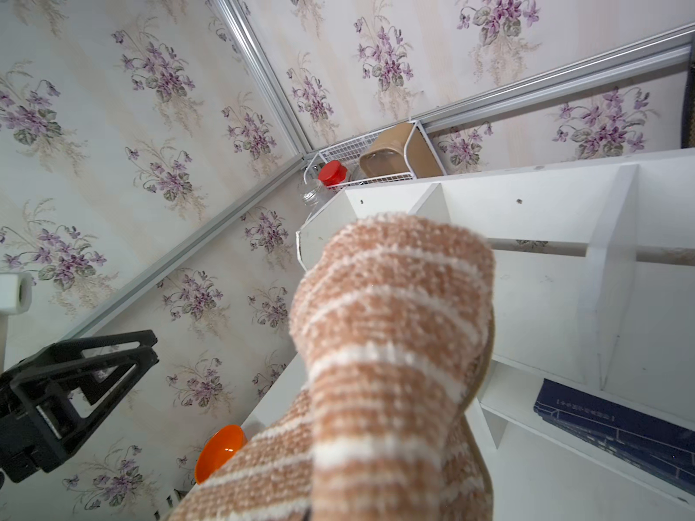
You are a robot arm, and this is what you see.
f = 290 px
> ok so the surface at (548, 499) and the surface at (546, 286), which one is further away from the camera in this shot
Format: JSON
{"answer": "surface at (548, 499)"}
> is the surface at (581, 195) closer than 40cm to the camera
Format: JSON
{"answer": true}
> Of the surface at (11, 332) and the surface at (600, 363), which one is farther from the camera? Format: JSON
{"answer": "surface at (11, 332)"}
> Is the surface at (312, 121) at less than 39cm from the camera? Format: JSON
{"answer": false}
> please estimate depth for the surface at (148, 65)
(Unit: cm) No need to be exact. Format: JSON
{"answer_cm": 62}
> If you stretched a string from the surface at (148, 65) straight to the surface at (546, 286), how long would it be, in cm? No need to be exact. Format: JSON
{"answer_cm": 81}
